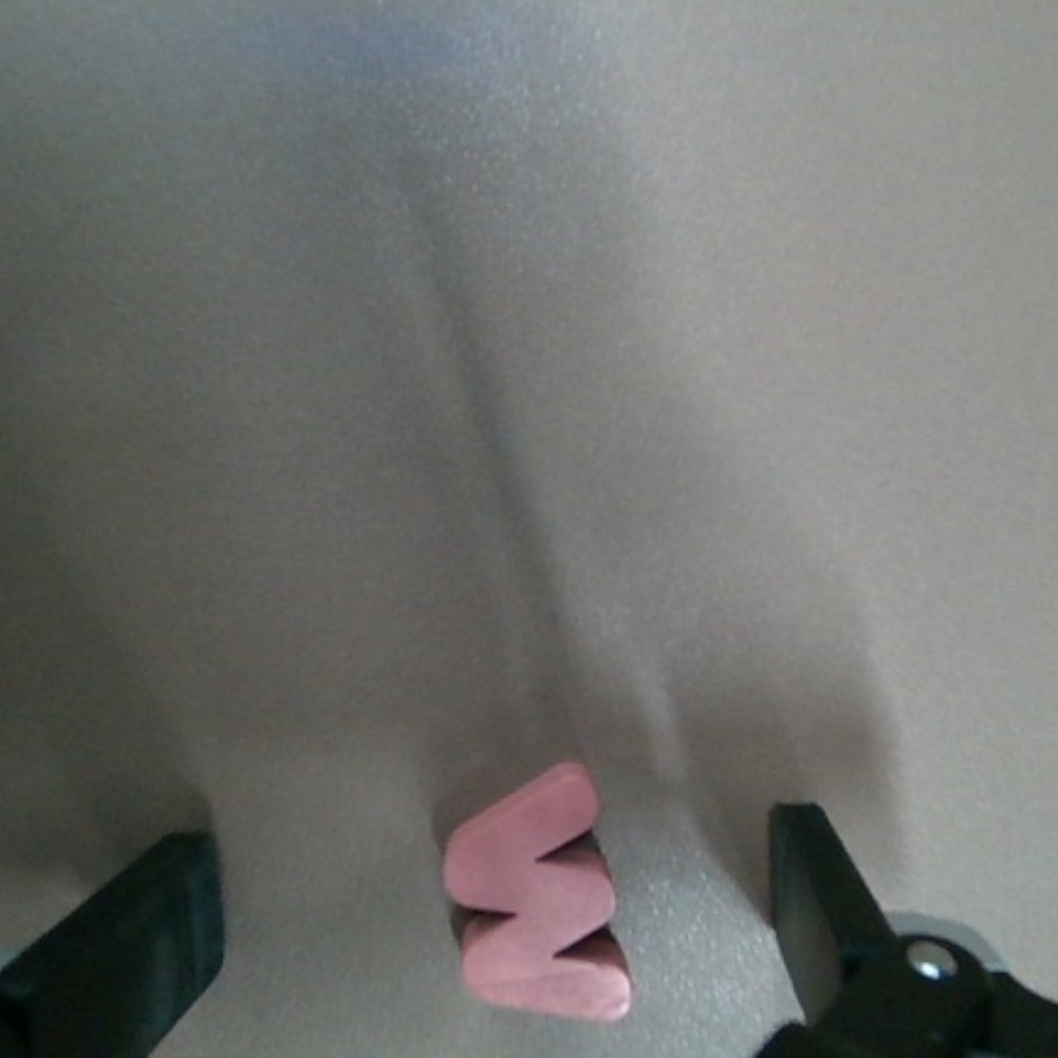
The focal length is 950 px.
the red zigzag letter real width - 1.9 centimetres
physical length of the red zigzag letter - 3.1 centimetres
